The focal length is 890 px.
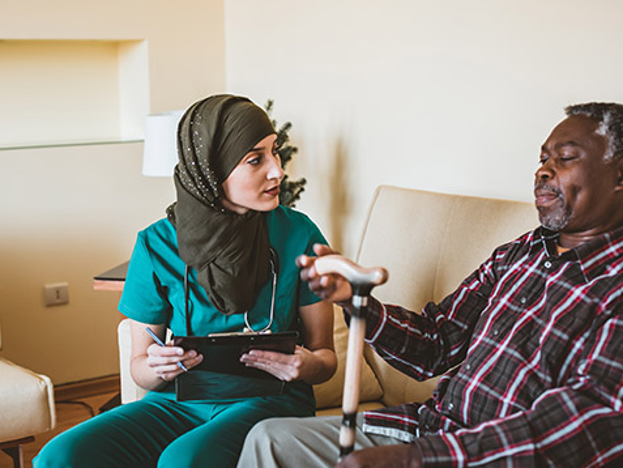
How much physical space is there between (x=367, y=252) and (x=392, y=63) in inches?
27.9

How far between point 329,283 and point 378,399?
83cm

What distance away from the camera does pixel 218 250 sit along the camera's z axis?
2000mm

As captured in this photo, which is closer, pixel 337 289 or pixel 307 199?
pixel 337 289

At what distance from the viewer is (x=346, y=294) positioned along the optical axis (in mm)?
1769

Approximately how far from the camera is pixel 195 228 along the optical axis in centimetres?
204

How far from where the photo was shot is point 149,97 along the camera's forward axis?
374 cm

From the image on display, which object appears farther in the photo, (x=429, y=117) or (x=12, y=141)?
(x=12, y=141)

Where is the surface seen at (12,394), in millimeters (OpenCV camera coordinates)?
(-878, 470, 2558)

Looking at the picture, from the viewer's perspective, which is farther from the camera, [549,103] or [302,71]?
[302,71]

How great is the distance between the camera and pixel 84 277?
12.1 feet

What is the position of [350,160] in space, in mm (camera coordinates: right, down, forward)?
(137, -260, 3175)

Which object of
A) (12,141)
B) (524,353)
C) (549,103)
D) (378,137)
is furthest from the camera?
(12,141)

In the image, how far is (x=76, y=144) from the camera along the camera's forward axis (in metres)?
3.60

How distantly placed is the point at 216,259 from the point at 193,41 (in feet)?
6.78

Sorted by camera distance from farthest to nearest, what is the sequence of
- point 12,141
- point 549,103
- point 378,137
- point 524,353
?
point 12,141
point 378,137
point 549,103
point 524,353

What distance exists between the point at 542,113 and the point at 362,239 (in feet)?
1.98

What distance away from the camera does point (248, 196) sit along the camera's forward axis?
2026 millimetres

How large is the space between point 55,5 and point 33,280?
3.60 feet

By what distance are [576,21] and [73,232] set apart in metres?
2.19

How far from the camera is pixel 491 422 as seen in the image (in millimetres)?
1582

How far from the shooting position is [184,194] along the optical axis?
207 cm

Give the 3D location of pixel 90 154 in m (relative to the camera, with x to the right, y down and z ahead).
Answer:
(-0.91, -0.33, 3.64)
